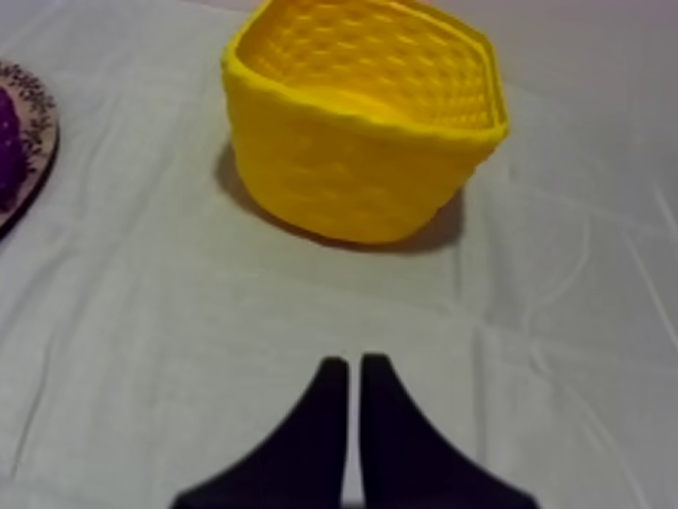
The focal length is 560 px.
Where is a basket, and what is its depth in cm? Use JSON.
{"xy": [359, 123], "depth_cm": 29.2}
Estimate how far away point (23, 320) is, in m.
0.271
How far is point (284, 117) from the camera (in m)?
0.296
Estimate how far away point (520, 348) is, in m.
0.357
